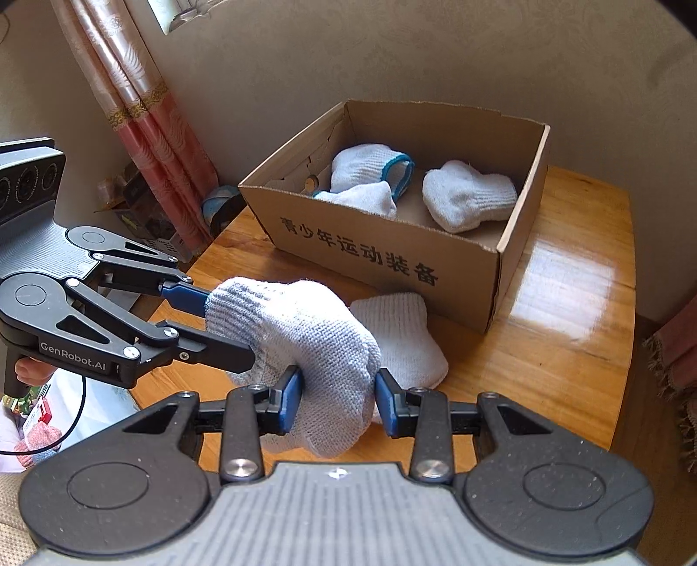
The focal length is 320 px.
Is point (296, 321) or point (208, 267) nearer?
point (296, 321)

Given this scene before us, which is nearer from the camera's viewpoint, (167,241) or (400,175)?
(400,175)

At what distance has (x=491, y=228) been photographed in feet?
1.097

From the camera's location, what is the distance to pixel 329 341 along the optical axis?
5.13 inches

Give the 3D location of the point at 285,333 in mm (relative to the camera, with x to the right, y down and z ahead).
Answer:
(-23, 14, 137)

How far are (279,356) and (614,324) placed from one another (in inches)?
11.99

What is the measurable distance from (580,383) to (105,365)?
1.076ft

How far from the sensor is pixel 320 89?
0.656m

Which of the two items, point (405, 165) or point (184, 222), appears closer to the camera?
point (405, 165)

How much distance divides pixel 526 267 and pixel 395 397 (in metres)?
0.268

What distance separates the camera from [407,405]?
0.330 feet

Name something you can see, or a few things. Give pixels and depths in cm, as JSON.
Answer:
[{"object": "wooden table", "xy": [544, 327], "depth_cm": 25.6}, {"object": "pink curtain", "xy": [140, 109], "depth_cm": 79.2}, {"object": "open cardboard box", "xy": [370, 257], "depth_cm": 29.8}]

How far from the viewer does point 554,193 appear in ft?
1.111

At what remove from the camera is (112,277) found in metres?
0.165

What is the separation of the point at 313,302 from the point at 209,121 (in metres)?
1.114

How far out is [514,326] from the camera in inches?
10.50

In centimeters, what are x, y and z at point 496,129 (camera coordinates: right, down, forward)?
(18.6, -20.2, 31.1)

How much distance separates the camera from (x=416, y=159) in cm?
42.0
